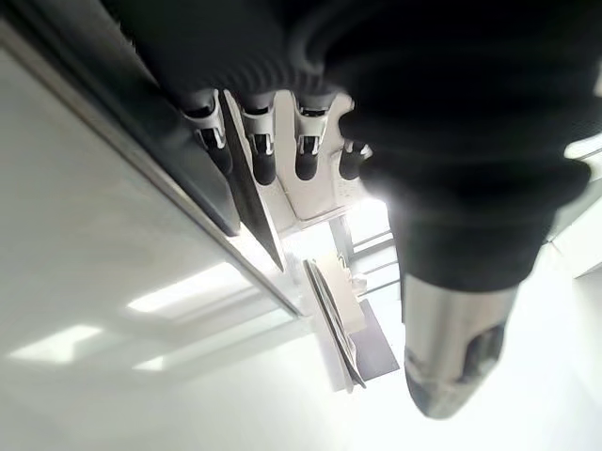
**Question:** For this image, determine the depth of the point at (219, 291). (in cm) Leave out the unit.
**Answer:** 11.5

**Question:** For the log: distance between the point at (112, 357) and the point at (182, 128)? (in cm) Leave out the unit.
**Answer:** 7.1

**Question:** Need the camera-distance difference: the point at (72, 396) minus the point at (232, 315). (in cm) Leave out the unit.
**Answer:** -6.3

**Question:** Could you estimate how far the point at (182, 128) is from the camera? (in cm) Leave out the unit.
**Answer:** 8.9

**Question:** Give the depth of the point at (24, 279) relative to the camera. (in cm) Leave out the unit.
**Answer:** 6.2

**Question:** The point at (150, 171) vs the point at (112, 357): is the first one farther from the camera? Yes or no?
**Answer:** No.

